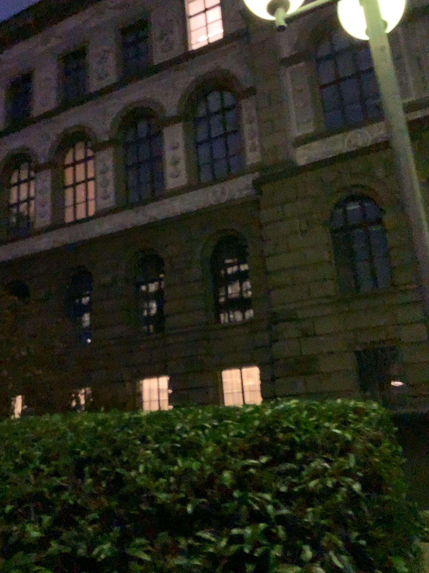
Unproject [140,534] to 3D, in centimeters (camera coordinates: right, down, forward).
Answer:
(-25, 87, 165)

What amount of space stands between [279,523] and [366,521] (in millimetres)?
308

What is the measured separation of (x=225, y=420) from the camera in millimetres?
2273

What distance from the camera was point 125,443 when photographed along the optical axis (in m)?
2.17

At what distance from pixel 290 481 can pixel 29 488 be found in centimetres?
105

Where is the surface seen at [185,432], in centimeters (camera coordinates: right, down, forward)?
(-13, 70, 221)

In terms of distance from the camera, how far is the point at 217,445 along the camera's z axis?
79.2 inches

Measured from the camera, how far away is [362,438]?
1980 millimetres

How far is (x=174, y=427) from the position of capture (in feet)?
7.50

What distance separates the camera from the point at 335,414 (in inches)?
90.2

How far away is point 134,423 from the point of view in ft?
8.05

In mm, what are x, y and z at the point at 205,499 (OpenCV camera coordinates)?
(-29, 790, 1736)

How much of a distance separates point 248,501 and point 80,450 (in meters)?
0.95

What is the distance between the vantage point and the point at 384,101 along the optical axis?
2.84 meters

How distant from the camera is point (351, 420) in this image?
218cm
